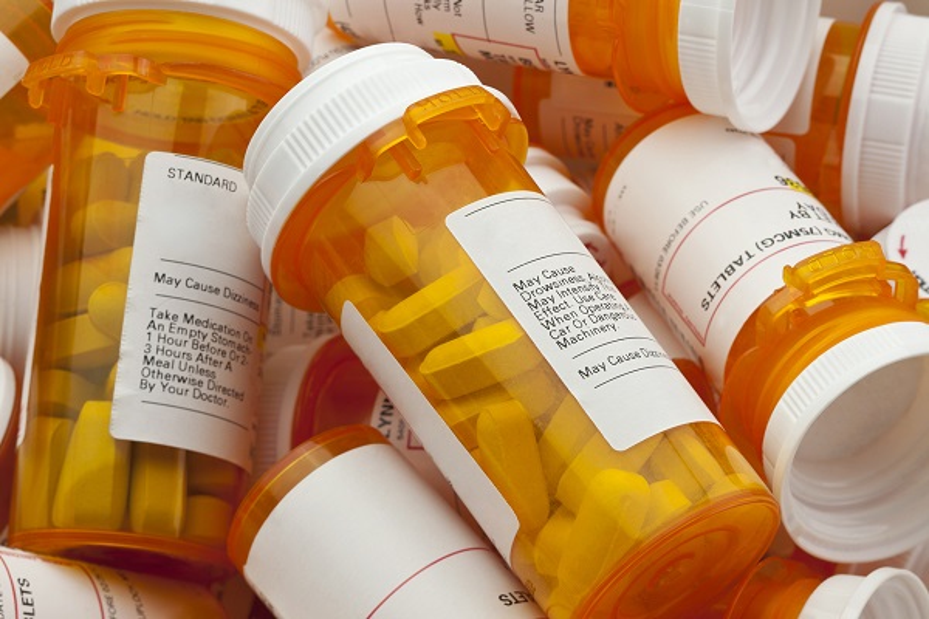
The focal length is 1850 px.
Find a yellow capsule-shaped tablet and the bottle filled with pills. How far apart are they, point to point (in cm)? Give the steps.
Yellow capsule-shaped tablet: at (513, 461), depth ≈ 24.1 cm
Bottle filled with pills: at (500, 336), depth ≈ 24.4 cm
Difference across the image ≈ 1.6 cm
Depth difference = 24.4 - 24.1 = 0.3 cm
Total distance = √(difference across the image² + depth difference²) = √(1.6² + 0.3²) = 1.6 cm
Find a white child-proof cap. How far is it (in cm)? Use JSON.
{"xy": [333, 124], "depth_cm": 25.1}
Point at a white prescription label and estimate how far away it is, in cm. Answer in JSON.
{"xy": [191, 314], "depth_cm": 26.5}
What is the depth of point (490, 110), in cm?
25.9
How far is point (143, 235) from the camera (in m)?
0.26
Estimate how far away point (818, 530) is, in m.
0.26
